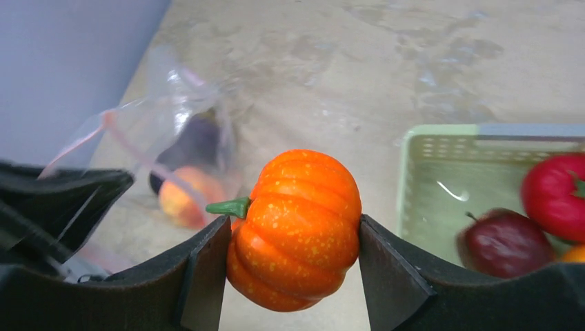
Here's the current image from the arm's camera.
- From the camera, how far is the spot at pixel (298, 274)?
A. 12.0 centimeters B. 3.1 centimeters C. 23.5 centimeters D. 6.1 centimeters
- A
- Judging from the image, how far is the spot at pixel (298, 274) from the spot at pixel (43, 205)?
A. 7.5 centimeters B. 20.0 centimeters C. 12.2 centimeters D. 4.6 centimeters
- B
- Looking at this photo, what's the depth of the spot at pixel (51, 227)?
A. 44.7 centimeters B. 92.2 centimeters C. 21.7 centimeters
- C
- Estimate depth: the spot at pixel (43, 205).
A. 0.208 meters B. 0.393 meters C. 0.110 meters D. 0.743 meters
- A
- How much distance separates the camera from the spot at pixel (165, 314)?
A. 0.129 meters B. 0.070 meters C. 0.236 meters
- B
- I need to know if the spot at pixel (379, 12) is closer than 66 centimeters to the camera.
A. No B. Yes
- B
